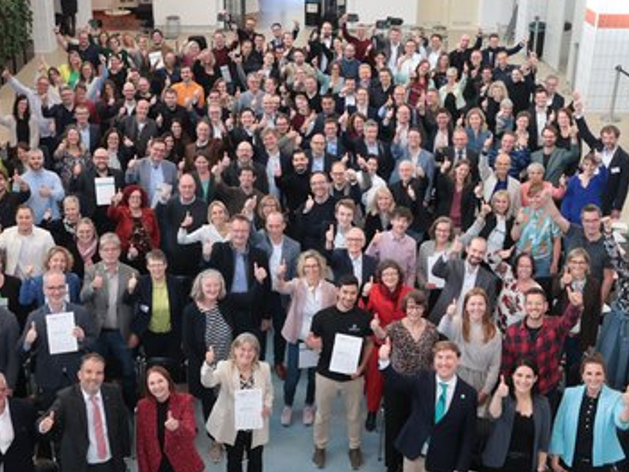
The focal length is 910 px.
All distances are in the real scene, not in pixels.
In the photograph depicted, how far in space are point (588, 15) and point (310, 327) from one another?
11609 millimetres

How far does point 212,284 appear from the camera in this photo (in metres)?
6.56

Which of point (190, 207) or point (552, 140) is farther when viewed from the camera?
point (552, 140)

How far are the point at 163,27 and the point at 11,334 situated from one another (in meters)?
17.8

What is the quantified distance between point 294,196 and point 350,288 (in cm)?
273

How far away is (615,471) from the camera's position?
6.51 metres

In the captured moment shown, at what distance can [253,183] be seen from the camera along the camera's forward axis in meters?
8.71

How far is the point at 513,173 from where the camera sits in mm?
9610

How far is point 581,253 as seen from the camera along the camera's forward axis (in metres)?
6.94

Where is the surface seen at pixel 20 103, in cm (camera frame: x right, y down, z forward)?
(-348, -157, 1059)

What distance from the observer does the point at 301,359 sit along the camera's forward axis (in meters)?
7.06

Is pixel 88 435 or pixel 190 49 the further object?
pixel 190 49

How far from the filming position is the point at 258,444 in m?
6.30

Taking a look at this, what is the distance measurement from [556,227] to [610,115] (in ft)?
29.0

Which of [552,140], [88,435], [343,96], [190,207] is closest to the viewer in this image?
[88,435]

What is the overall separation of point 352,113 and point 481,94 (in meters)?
2.13

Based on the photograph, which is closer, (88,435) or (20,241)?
(88,435)

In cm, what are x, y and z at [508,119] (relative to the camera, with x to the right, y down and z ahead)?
(222, -134, 1066)

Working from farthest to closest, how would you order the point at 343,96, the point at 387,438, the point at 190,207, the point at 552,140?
the point at 343,96, the point at 552,140, the point at 190,207, the point at 387,438

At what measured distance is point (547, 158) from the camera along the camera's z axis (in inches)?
379

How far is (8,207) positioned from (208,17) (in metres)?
16.0

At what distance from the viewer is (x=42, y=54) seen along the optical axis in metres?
20.6

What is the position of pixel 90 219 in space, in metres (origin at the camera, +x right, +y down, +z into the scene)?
(-1.99, -0.14, 7.95)
